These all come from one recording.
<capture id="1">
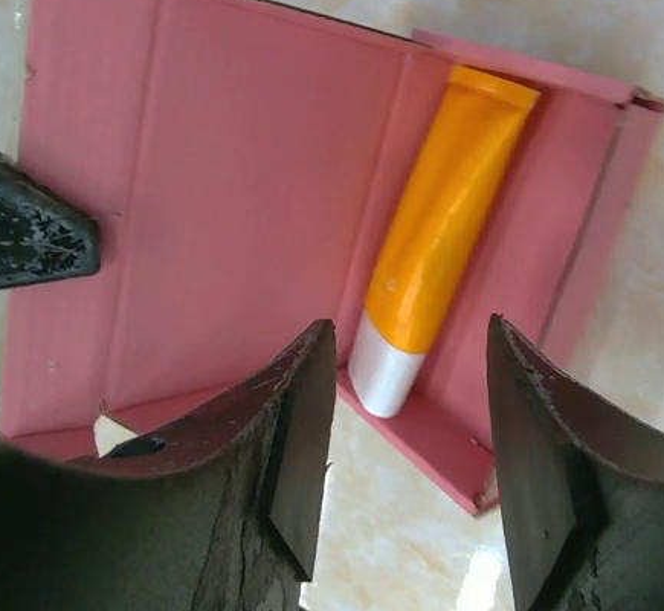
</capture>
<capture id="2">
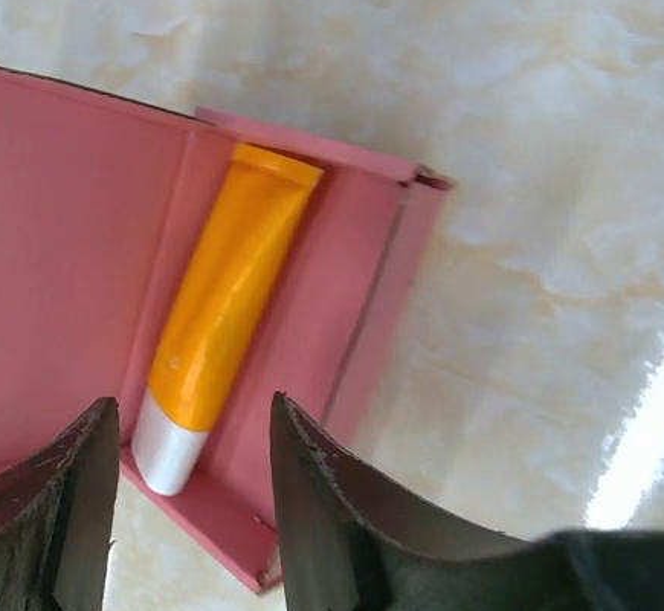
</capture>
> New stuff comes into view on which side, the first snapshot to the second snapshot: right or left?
right
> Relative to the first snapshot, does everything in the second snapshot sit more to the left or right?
left
